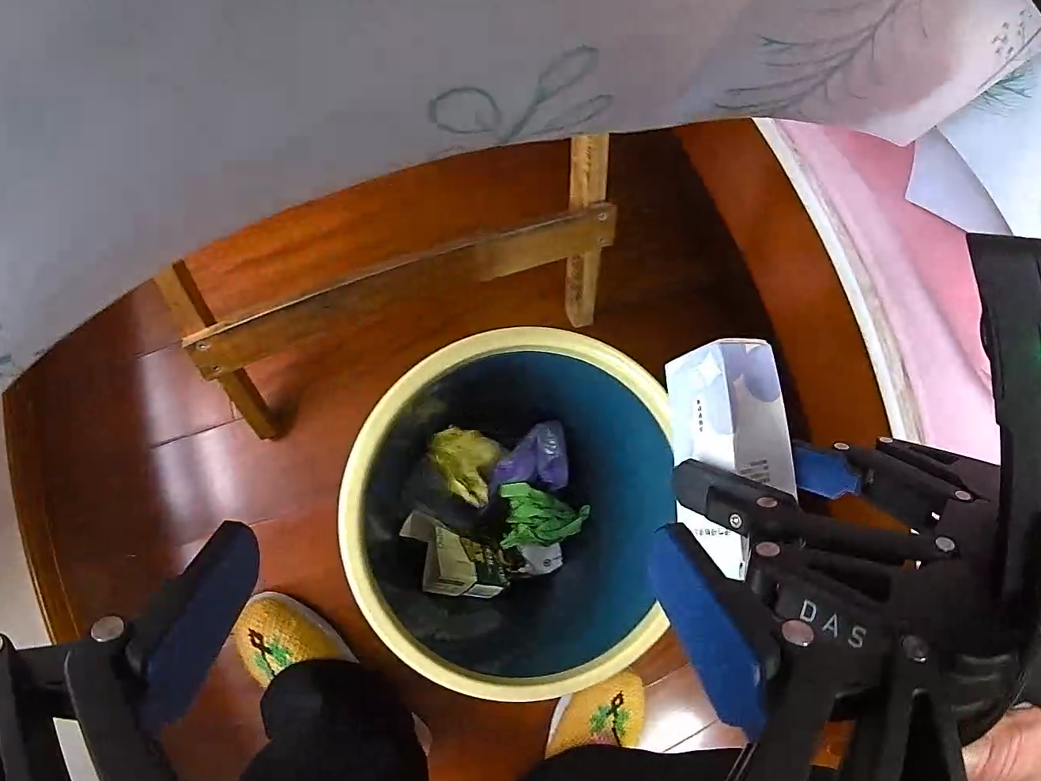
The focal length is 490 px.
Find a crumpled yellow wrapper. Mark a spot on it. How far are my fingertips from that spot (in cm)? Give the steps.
Where the fingertips would meet: at (447, 519), depth ≈ 13.1 cm
Crumpled yellow wrapper: at (460, 457), depth ≈ 41.8 cm
Ahead = object depth − fingertip depth = 41.8 − 13.1 = 28.7 cm
Right of the fingertips ≈ 1.1 cm
Down from the fingertips ≈ 2.1 cm
Distance = √(ahead² + right² + down²) = √(28.7² + 1.1² + 2.1²) = 28.8 cm
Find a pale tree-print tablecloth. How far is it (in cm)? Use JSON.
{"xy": [213, 96], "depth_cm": 4.3}
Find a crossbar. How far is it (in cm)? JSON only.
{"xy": [401, 285], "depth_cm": 40.2}
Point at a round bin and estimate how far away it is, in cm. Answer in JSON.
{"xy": [495, 335], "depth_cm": 30.1}
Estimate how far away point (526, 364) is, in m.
0.34
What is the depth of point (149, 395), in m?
0.52
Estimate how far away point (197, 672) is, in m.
0.07
